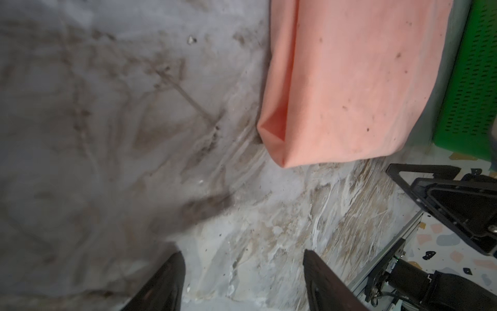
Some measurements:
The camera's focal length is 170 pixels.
In the gripper frame, the vertical correction needed to align with the cloth at (x=358, y=53) is 4 inches up.
To be level with the cloth at (x=358, y=53), the gripper must still advance 2 inches.
Horizontally, the cloth at (x=358, y=53) is offset from the gripper to the right.
